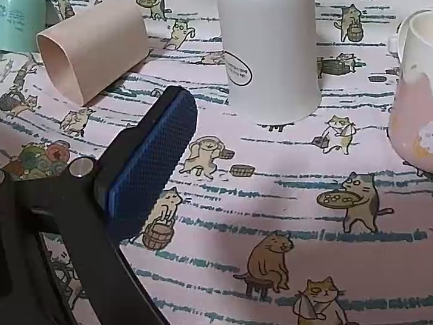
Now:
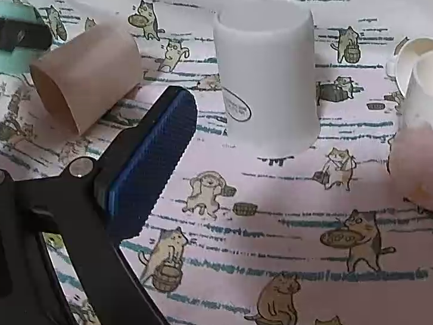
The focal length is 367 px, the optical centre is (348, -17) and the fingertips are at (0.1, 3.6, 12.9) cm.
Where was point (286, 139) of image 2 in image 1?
[286, 106]
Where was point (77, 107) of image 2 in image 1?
[82, 76]
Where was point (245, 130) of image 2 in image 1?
[246, 96]
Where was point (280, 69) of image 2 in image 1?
[281, 34]
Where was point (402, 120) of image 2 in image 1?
[401, 82]
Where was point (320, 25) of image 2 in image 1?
[323, 3]
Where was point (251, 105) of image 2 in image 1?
[252, 67]
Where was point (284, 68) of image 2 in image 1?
[285, 33]
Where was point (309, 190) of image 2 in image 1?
[307, 154]
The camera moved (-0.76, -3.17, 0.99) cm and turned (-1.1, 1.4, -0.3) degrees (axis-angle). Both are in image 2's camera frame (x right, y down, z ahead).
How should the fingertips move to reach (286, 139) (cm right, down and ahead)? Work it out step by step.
Match in image 1: (286, 106)
Lens distortion: too large to triangulate
Depth by eye ≈ 26.2 cm
Right of the camera ≈ -4.8 cm
Down from the camera ≈ 12.0 cm
Offset = (right, down, depth) − fingertips = (-4.8, 12.0, 26.2) − (0.1, 3.6, 12.9) = (-4.9, 8.4, 13.3) cm
Between the fingers? no
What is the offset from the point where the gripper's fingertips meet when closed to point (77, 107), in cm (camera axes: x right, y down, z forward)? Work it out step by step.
Match in image 1: (82, 76)
Lens distortion: too large to triangulate
Depth by eye ≈ 23.6 cm
Right of the camera ≈ -23.1 cm
Down from the camera ≈ 10.5 cm
Offset = (right, down, depth) − fingertips = (-23.1, 10.5, 23.6) − (0.1, 3.6, 12.9) = (-23.2, 6.9, 10.7) cm
Between the fingers? no
